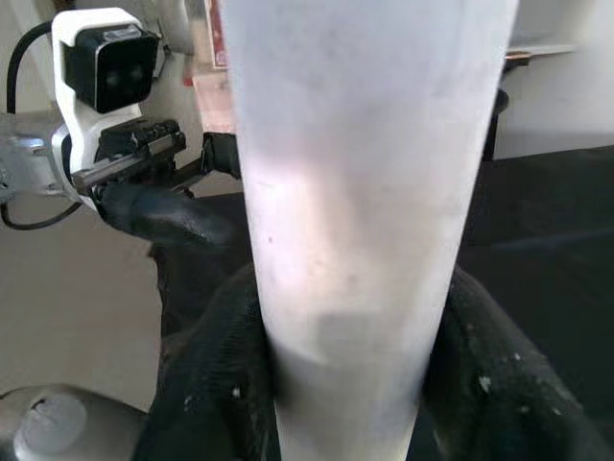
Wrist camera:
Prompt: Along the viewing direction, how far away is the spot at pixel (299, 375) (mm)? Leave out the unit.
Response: 69

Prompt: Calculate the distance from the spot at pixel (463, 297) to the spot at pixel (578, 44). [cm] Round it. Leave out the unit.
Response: 104

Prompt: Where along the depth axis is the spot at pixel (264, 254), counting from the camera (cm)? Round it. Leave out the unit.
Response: 6

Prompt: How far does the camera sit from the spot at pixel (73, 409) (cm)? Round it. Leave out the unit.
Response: 32

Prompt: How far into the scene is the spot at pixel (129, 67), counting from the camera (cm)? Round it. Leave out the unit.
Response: 21

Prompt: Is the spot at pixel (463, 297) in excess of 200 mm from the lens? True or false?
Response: false

